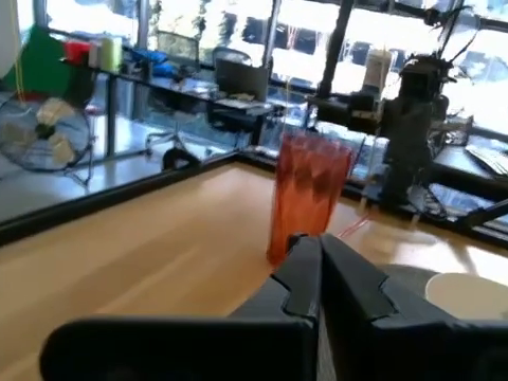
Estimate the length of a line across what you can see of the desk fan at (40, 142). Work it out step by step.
Actual span: about 60.6 cm
Edges: (39, 172), (44, 96)
Span in the image = sqrt((44 - 39)^2 + (172 - 96)^2) = 76 px
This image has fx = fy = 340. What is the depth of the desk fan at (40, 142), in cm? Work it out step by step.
Distance = focal length * actual span / span in the image = 340 * 60.6 / 76 = 271.1 cm
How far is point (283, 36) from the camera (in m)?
3.36
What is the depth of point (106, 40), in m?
2.39
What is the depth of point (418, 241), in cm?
61.5
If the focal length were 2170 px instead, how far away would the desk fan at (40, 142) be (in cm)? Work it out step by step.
Distance = focal length * actual span / span in the image = 2170 * 60.6 / 76 = 1730.3 cm
